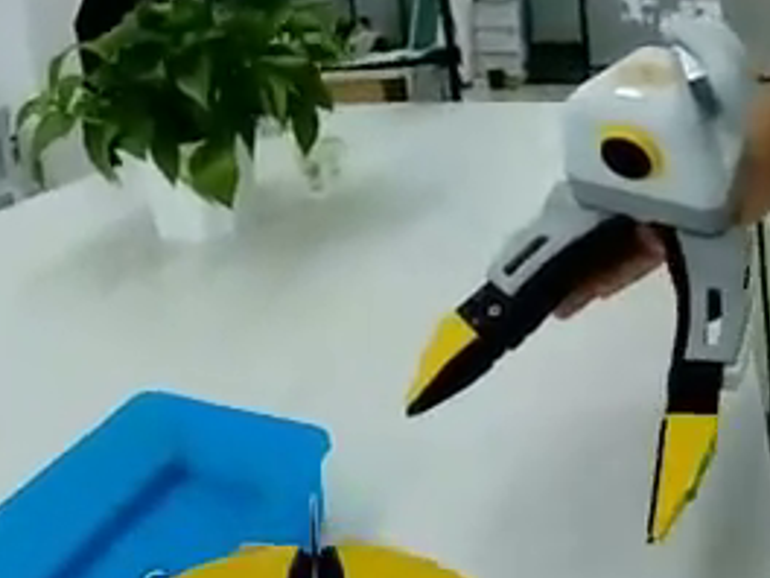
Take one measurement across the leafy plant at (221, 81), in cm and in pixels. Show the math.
True size ≈ 34.9 cm
Endpoints: (94, 162), (336, 9)
Size in pixels = √((336 − 94)² + (162 − 9)²) = 286 px
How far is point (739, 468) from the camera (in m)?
0.274
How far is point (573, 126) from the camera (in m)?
0.227
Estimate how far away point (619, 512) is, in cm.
27.0
